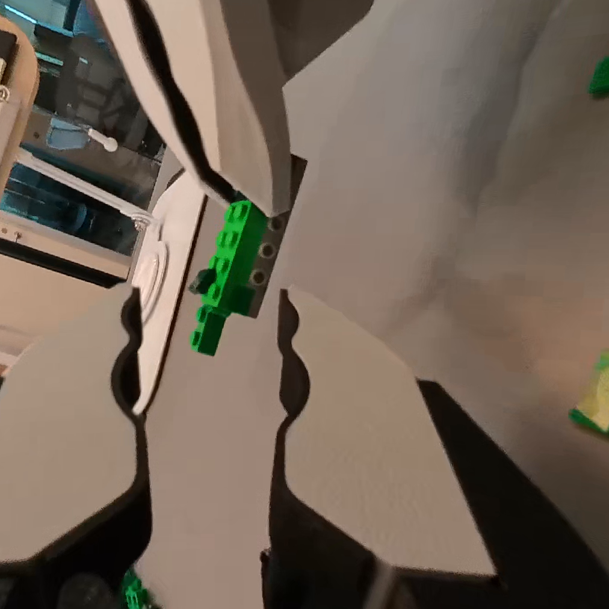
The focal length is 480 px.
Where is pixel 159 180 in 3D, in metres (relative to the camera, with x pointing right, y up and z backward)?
(-0.175, 0.146, -0.554)

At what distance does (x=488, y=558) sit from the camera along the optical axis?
0.068 meters

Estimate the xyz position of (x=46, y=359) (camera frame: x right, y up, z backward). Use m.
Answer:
(-0.052, -0.011, -0.088)

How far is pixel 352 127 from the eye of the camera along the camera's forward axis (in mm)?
231

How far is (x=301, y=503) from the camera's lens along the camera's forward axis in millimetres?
70

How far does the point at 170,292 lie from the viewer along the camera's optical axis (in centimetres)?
37.1

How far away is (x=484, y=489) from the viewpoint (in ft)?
0.256

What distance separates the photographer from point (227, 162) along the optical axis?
0.125m

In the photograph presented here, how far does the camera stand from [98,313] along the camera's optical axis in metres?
0.105

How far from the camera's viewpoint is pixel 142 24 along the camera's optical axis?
5.23 inches

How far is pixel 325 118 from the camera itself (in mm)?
255
